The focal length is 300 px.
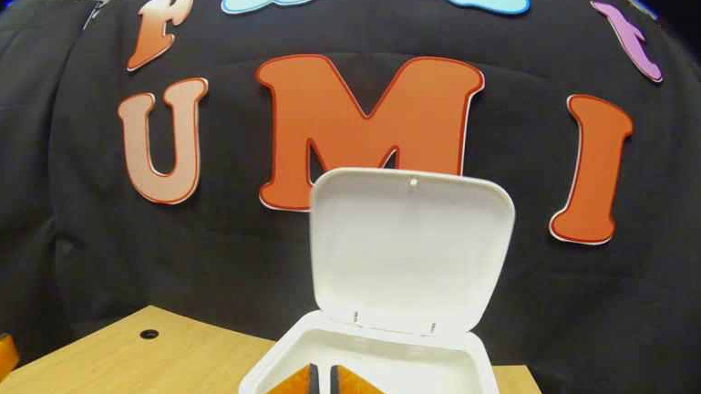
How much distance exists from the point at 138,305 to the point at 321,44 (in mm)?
977

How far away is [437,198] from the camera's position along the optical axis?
10.01 inches

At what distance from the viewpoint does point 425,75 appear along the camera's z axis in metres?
0.44

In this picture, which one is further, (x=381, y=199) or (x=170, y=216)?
(x=170, y=216)

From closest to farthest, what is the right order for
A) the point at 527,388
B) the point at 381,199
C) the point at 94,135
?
the point at 381,199, the point at 527,388, the point at 94,135

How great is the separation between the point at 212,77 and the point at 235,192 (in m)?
0.29

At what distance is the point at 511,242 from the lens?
45.8 cm

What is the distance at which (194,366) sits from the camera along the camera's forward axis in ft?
1.56

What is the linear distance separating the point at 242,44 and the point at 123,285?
2.790 ft

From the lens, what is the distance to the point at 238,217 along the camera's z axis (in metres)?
0.57

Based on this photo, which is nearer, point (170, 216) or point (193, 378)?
point (193, 378)

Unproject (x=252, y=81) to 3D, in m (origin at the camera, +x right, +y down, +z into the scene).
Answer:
(-0.181, -0.262, 0.508)

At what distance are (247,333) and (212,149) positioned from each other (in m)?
0.51

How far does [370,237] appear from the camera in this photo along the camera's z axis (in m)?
0.28

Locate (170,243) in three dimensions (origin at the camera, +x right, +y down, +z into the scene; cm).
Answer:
(-45.3, 12.0, 63.1)

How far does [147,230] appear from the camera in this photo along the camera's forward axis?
2.109ft

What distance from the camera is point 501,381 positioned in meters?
0.45

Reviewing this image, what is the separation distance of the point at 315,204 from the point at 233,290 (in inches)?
18.06

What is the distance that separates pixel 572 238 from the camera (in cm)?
42.2

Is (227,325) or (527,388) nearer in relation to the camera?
(527,388)

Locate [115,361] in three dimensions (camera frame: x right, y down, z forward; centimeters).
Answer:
(-55.0, 41.3, 41.0)

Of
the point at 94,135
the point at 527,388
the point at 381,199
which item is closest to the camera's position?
the point at 381,199

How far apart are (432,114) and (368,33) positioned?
205 millimetres
